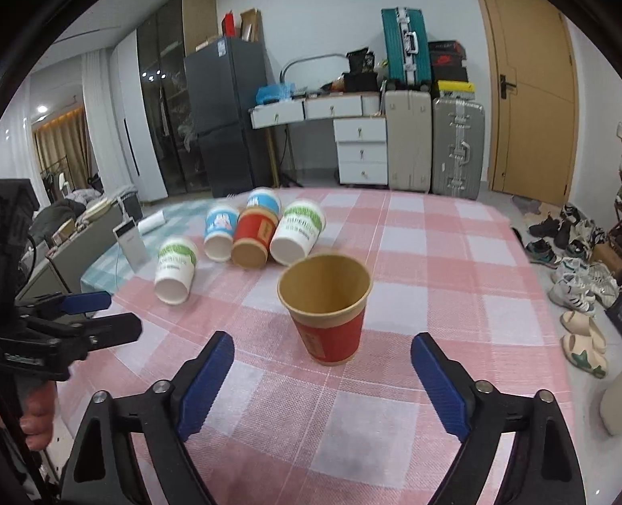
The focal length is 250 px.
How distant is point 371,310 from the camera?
0.263 m

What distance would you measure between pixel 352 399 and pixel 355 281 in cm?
10.4

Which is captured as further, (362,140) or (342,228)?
(362,140)

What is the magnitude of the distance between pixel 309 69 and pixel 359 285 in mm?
2163

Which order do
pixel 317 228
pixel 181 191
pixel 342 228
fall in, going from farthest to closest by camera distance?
pixel 181 191 > pixel 342 228 > pixel 317 228

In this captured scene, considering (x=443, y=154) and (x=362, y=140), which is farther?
(x=362, y=140)

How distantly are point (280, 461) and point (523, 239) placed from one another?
161.0 cm

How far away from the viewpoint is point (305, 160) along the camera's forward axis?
2.210 m

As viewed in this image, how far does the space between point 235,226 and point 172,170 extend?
2526 mm

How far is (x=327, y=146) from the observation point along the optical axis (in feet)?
6.781

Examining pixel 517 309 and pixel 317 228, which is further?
pixel 317 228

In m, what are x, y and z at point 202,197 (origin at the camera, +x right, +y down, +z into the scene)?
(-1.072, -0.554, 2.237)

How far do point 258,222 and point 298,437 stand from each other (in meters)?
0.289

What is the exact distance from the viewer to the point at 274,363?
223mm

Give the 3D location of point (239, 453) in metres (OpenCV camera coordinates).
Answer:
(-0.061, 0.163, 0.145)

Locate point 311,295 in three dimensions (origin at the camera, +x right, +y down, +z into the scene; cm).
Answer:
(0.0, 3.9, 22.3)

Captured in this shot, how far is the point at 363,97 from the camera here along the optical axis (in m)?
1.373

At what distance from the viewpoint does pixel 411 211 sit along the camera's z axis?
46.4 cm

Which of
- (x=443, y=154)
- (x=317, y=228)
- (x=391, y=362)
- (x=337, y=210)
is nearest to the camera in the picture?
(x=391, y=362)

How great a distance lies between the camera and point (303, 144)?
83.58 inches

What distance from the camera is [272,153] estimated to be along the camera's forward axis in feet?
6.713

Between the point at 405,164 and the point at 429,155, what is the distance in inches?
7.27

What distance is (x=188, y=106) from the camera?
184.2 cm
